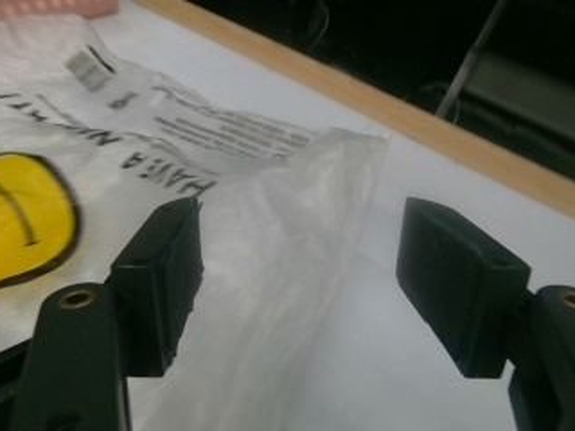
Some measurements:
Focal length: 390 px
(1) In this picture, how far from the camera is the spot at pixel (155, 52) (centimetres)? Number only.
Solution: 37.7
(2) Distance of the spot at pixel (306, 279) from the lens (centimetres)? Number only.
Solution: 21.5
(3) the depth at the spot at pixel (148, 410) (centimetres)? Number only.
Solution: 15.5
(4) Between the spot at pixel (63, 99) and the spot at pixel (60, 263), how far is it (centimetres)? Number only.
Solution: 14.9
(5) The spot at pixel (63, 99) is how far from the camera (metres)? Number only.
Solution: 0.280
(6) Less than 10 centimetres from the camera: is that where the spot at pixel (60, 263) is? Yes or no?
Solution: no
